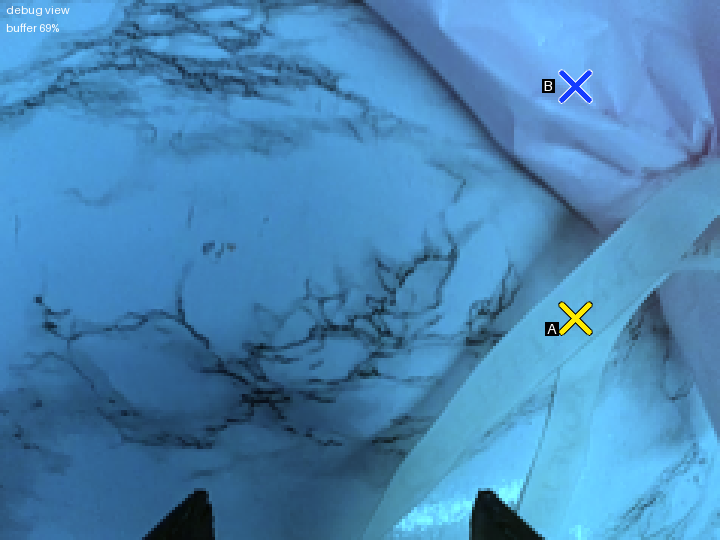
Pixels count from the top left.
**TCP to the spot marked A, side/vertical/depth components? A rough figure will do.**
It's 8 centimetres right, 3 centimetres up and 5 centimetres forward.

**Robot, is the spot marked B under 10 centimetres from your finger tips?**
no

